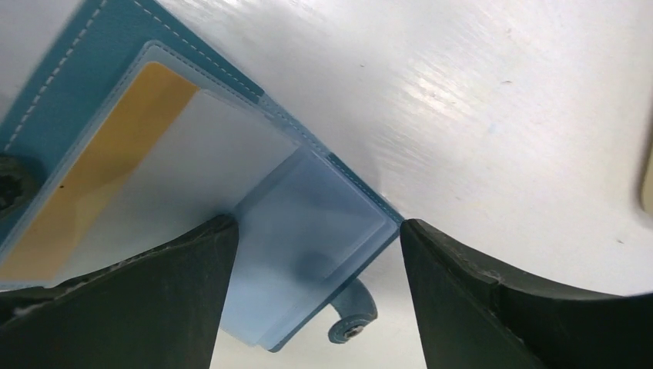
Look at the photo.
After a quarter turn to the left, which edge would the card holder near <166, 146> be closer to, the bottom or top?
bottom
Would the card holder near <166, 146> have to move rightward in the picture to reach its centre?
yes
To tow the gold credit card near <155, 99> further from the centre of the photo, which side of it should the rope be tied to, right or left?
left
